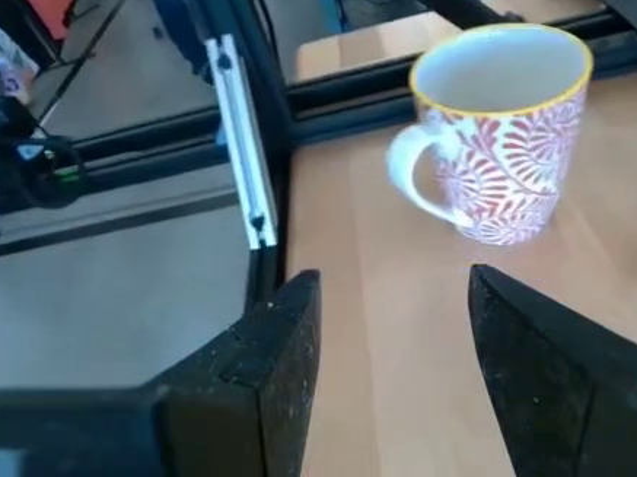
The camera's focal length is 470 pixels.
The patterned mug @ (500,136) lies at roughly 0.219m from the camera.
